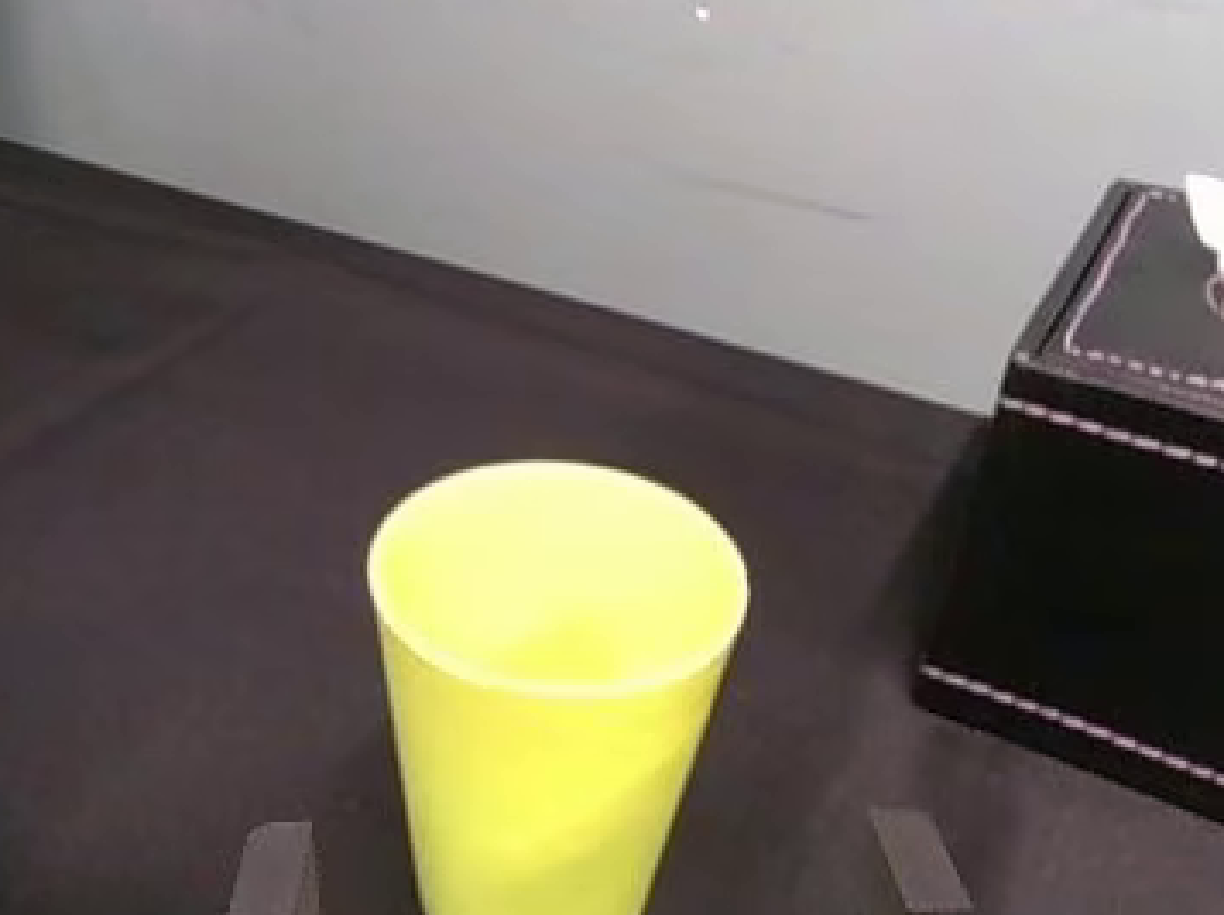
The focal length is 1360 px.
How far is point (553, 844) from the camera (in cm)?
22.4
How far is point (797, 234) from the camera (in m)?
0.717
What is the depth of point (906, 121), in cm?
66.1
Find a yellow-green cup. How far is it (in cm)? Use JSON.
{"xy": [564, 601], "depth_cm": 26.0}
